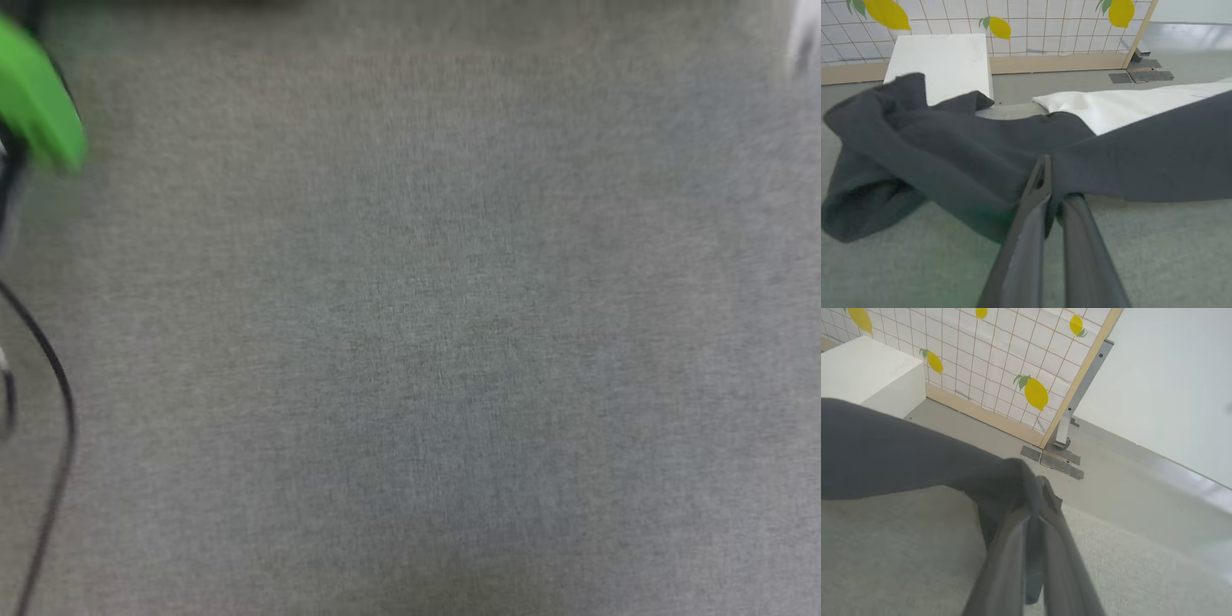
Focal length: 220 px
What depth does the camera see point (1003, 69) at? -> 662 mm.
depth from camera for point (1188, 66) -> 743 mm.
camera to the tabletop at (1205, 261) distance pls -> 111 mm.
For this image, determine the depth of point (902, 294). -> 107 mm.
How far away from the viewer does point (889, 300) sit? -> 106 mm.
